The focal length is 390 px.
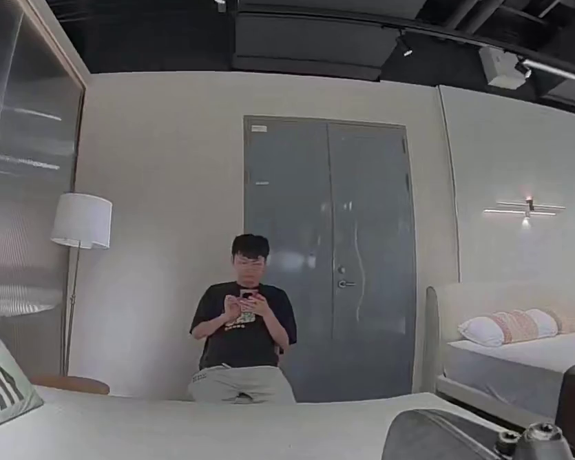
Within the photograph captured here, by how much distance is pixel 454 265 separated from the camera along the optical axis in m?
3.294

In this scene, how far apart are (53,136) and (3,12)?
1.026 meters

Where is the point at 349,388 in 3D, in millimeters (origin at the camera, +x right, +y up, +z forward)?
(543, -1255, 3014)

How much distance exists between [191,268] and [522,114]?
3.716 metres

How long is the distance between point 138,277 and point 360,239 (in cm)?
178.3

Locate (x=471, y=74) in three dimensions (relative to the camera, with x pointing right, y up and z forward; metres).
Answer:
(2.002, 1.578, 3.704)

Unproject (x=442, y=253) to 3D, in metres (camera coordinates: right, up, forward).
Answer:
(1.357, -0.201, 3.293)

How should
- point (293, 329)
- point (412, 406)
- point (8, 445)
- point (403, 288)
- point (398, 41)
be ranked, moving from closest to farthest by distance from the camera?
point (8, 445)
point (412, 406)
point (293, 329)
point (398, 41)
point (403, 288)

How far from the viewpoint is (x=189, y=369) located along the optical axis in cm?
270.4

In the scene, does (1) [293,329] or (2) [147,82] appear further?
(2) [147,82]

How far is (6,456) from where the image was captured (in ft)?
2.042

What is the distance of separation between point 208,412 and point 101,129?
261.0cm

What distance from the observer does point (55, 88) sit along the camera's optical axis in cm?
237.0

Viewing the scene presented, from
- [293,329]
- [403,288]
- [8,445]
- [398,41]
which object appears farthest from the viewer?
[403,288]

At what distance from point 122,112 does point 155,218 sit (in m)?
0.989

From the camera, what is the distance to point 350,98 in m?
3.381

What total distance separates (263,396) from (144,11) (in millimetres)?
3479

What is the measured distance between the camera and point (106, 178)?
2.869 metres

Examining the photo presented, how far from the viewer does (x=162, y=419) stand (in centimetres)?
109.3

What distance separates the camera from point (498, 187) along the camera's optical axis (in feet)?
11.463

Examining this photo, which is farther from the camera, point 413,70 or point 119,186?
point 413,70

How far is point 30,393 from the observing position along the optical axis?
0.956 m

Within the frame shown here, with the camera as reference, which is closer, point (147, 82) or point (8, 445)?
point (8, 445)
